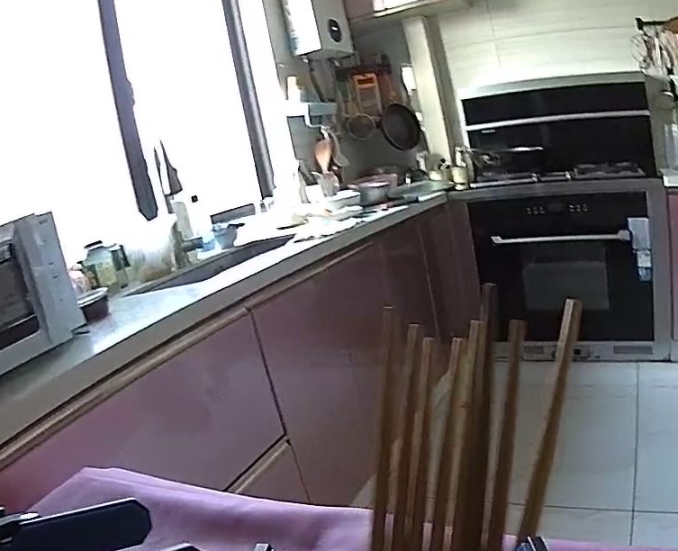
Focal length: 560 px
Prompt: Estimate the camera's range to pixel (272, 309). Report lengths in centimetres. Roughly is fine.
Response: Depth: 121 centimetres.

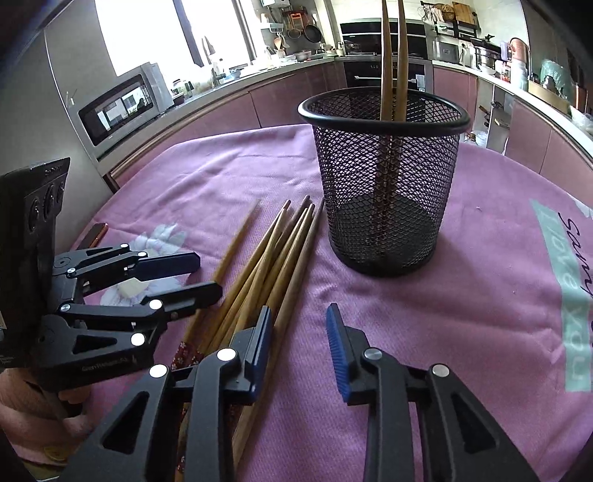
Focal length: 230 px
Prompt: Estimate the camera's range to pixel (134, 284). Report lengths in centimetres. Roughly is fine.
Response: Depth: 18 centimetres.

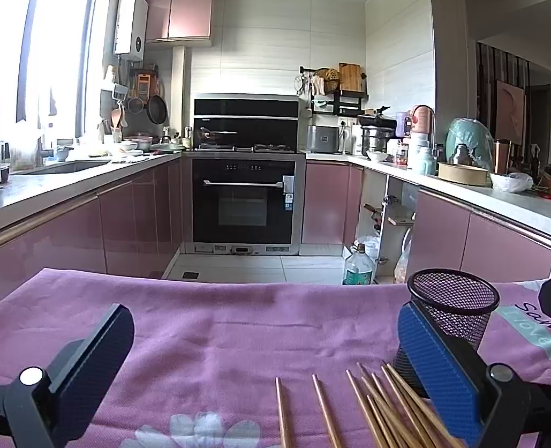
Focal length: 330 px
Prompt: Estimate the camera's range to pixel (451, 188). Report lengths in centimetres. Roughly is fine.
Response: Depth: 106 centimetres.

